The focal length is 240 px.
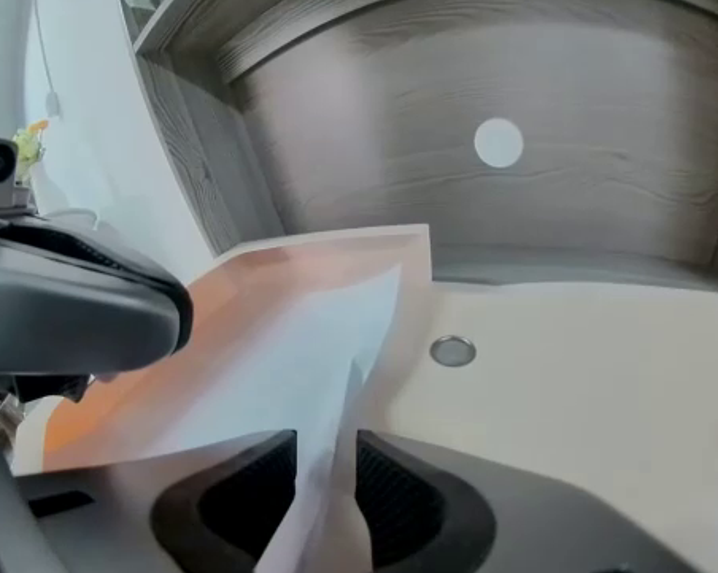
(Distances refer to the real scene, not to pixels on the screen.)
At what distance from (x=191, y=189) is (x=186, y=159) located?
0.037 meters

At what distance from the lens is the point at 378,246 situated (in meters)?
0.204

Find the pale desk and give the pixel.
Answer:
(590, 389)

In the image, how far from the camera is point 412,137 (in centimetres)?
24.3

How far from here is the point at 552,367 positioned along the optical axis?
0.386 feet

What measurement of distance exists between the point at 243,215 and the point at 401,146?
0.218 meters

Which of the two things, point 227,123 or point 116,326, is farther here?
point 227,123

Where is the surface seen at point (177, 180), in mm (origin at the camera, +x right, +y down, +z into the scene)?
(-202, -129, 222)

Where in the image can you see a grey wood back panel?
(590,183)

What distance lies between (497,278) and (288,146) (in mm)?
297

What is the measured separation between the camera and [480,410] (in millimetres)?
111

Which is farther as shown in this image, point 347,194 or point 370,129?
point 347,194

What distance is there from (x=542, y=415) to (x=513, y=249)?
20.4 cm

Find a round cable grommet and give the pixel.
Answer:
[450, 349]

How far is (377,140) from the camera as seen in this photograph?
25.7 centimetres

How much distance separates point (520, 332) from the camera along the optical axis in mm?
146

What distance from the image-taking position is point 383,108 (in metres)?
0.235

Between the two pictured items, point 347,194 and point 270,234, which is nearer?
point 347,194

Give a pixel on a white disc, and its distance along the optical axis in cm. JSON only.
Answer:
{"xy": [497, 143], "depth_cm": 21.4}

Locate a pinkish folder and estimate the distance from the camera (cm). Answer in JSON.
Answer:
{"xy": [288, 272], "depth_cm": 24.4}

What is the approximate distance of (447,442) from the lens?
0.376ft

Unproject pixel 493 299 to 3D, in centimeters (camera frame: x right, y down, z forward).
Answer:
(10.7, 0.8, 18.2)
